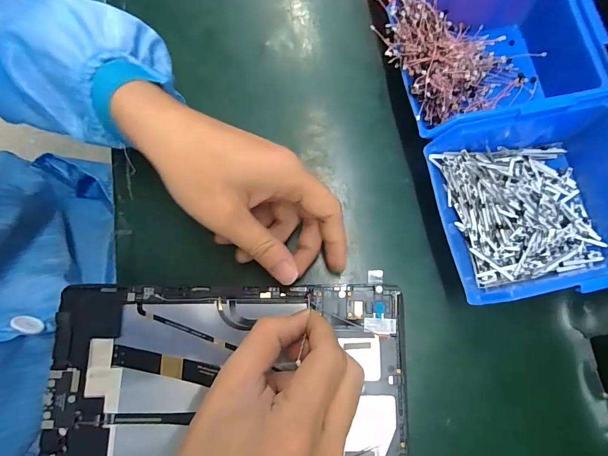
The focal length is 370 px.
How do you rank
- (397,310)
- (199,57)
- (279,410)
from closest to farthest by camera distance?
(279,410) < (397,310) < (199,57)

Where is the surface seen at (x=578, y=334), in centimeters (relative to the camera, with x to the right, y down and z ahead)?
(21.2, 8.2, 26.8)

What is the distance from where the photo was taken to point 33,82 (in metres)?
0.249

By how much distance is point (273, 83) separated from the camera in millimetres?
336

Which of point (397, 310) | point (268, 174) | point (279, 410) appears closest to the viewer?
point (279, 410)

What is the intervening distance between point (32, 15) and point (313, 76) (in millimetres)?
199

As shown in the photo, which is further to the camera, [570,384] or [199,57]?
[199,57]

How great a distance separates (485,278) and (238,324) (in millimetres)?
187

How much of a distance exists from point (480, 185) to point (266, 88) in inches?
7.97

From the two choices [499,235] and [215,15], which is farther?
[215,15]

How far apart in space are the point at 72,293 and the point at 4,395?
77 mm

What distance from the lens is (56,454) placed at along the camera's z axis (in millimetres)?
243

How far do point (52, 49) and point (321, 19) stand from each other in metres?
0.218

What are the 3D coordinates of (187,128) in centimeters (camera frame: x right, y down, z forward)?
(-6.8, -5.9, 22.5)

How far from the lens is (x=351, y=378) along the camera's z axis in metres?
0.194

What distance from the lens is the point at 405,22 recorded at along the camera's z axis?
27.4cm

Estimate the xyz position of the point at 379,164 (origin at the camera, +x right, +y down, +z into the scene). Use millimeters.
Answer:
(67, -55, 317)

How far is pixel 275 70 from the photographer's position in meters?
0.336

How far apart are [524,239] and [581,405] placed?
13.0 cm

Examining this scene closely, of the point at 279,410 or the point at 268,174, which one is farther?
the point at 268,174

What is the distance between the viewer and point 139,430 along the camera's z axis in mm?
248

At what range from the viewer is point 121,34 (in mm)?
259

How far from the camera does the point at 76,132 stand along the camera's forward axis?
27.2 centimetres
